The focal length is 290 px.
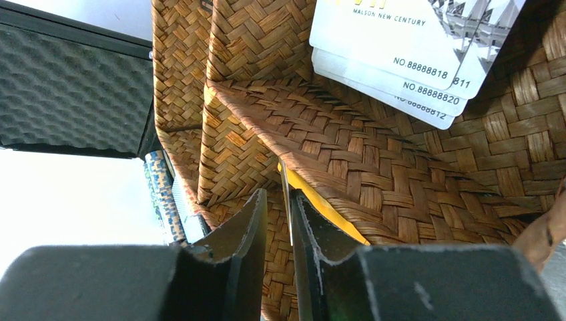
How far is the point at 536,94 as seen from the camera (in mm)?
108

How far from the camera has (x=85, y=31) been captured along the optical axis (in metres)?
0.28

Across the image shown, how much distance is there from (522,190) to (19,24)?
15.31 inches

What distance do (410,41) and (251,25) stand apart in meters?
0.08

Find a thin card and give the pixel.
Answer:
[286, 180]

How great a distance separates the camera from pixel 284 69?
182 millimetres

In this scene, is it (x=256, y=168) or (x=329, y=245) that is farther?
(x=256, y=168)

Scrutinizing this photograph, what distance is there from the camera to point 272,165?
22.7 centimetres

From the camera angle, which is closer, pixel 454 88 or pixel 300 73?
pixel 454 88

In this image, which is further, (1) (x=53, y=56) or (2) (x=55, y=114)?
(2) (x=55, y=114)

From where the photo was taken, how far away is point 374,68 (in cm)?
13.7

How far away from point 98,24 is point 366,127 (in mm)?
507

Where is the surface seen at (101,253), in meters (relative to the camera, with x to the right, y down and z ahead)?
(-0.021, 0.011, 0.034)

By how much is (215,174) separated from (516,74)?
16.6 cm

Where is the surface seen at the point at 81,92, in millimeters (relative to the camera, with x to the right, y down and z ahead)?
(-256, -88, 364)

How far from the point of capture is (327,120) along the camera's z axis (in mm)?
150

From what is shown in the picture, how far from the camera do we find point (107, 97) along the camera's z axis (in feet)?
1.25

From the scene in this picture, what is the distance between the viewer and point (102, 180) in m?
0.56
